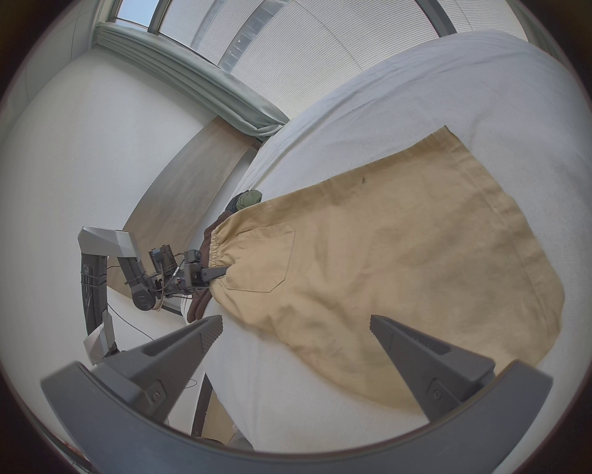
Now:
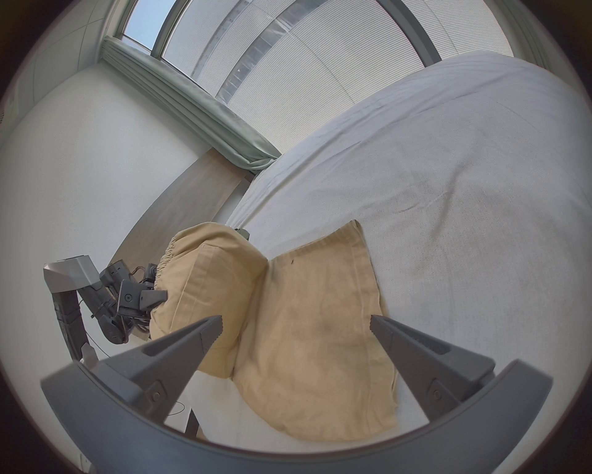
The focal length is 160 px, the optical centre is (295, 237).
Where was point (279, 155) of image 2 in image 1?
[288, 120]
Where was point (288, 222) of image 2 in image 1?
[305, 175]
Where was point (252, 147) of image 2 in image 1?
[259, 113]
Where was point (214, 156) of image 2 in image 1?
[220, 124]
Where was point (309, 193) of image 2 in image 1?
[326, 146]
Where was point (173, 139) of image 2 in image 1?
[176, 110]
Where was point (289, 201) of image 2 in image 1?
[304, 157]
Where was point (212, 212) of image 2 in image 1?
[220, 180]
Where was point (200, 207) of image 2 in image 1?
[208, 175]
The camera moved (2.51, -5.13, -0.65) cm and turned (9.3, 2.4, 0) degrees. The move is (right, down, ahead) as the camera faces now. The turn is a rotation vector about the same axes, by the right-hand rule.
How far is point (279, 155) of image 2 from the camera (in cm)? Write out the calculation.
Match in image 1: (288, 120)
Lens distortion: too large to triangulate
Depth by eye ≈ 127.2 cm
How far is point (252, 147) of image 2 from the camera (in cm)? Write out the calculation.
Match in image 1: (259, 113)
Lens distortion: too large to triangulate
Depth by eye ≈ 117.4 cm
